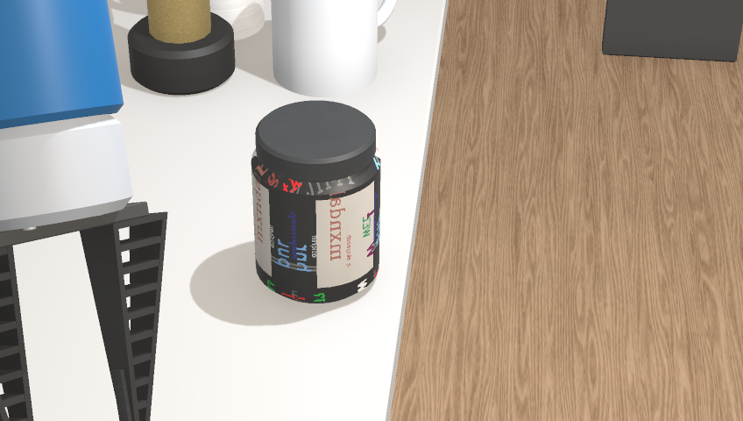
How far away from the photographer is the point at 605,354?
68.51 inches

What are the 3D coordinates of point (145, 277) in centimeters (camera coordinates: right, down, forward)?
(-9.4, 2.8, 59.9)

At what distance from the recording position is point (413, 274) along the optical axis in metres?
1.871

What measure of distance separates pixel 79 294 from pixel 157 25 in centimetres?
25.5

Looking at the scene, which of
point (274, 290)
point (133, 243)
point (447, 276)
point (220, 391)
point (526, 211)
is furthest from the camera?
point (526, 211)

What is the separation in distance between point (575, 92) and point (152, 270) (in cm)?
173.7

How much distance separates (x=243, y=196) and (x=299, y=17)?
148 millimetres

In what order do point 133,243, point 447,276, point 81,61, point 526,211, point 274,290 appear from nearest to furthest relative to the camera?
point 81,61, point 133,243, point 274,290, point 447,276, point 526,211

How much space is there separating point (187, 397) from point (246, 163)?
0.762 feet

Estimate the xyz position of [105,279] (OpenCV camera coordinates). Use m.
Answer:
(-0.107, 0.028, 0.582)

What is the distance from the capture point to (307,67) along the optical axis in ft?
3.335

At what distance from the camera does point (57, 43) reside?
52.5cm

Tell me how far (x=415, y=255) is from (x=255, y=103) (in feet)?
2.974

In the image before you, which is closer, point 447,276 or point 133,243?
point 133,243

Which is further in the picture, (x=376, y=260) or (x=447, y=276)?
(x=447, y=276)

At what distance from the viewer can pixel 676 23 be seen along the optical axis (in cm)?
232.7

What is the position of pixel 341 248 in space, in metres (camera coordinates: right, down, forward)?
(-0.017, 0.021, 0.805)

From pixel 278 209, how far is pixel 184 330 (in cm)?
8.8

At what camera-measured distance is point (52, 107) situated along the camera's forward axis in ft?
1.719

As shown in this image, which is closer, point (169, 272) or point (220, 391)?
point (220, 391)

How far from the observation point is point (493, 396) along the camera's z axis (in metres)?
1.677

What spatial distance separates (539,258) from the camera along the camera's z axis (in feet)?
6.242

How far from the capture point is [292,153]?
779mm
